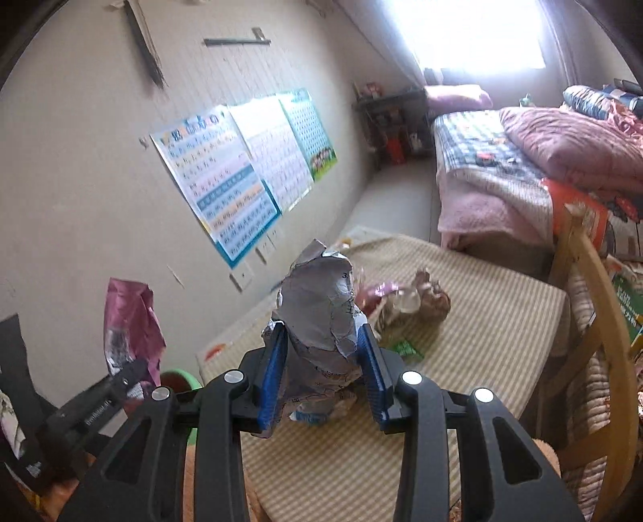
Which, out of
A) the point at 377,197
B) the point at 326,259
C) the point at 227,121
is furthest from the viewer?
the point at 377,197

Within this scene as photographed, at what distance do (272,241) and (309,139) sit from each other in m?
0.728

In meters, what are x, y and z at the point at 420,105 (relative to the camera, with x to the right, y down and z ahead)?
(0.981, -1.649, 1.909)

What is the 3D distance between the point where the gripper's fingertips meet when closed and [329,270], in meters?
0.038

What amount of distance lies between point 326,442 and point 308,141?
1.456 meters

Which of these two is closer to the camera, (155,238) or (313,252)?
(313,252)

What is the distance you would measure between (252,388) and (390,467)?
0.838 ft

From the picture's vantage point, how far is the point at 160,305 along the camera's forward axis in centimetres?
63.1

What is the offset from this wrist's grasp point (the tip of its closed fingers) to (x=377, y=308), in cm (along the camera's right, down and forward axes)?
(9.4, 2.8, 28.5)

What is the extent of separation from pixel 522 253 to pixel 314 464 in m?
0.528

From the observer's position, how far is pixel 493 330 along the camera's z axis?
0.946 ft

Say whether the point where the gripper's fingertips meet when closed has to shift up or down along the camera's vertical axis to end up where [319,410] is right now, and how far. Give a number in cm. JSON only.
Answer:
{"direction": "down", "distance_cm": 14.0}

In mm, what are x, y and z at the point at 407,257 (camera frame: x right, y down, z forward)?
(175, -28, 485)

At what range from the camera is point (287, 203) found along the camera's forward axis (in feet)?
3.821

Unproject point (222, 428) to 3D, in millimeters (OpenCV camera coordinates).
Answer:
(-27, 43, 53)

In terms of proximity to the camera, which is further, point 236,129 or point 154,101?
point 236,129

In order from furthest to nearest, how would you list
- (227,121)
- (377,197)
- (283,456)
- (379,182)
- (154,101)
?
(379,182)
(377,197)
(227,121)
(154,101)
(283,456)

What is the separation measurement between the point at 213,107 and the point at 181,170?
1.062ft

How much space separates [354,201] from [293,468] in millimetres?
1803

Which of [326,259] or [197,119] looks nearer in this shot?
[326,259]

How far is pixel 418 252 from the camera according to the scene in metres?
0.482

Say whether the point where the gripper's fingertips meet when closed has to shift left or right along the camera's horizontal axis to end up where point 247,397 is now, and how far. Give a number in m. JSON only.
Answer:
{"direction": "left", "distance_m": 0.026}

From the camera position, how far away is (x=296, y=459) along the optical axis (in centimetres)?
25.6

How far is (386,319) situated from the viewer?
33.0cm

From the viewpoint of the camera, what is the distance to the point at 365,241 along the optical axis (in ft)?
1.922

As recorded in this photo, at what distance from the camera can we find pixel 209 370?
1.448 ft

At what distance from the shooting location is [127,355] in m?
0.161
